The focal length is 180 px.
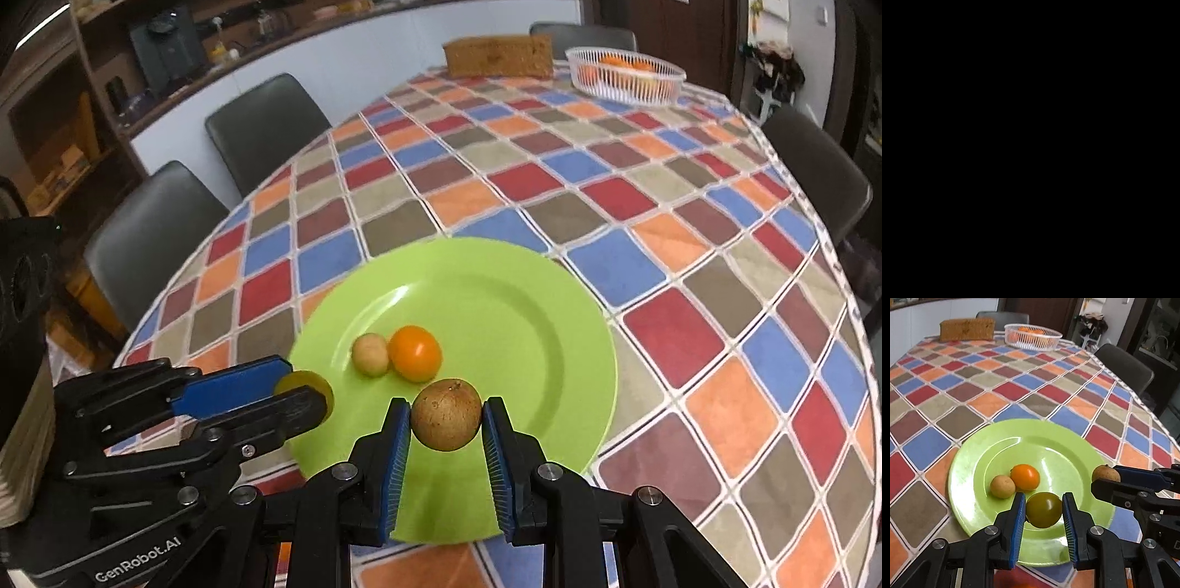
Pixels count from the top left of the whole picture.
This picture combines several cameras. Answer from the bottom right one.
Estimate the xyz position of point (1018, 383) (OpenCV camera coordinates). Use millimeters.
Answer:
(-43, -149, 427)

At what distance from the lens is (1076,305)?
65.50 inches

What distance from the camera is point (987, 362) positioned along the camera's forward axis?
50.1cm

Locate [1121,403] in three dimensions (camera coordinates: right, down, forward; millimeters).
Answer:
(254, -119, 473)

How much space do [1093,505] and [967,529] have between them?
0.514ft

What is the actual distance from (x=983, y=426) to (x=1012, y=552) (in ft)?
0.825

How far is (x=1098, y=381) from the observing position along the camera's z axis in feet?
1.827

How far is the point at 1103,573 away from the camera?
50 millimetres

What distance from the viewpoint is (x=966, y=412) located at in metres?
0.314

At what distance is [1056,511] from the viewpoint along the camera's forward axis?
119 mm

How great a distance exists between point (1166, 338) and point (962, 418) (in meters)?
3.241

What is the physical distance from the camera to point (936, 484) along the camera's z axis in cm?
20.4

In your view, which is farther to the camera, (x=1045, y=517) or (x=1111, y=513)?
(x=1111, y=513)

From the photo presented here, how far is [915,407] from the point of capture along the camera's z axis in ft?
0.991

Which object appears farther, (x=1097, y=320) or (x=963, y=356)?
(x=1097, y=320)

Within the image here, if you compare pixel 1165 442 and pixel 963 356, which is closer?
pixel 1165 442

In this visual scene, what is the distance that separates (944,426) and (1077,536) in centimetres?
28.0

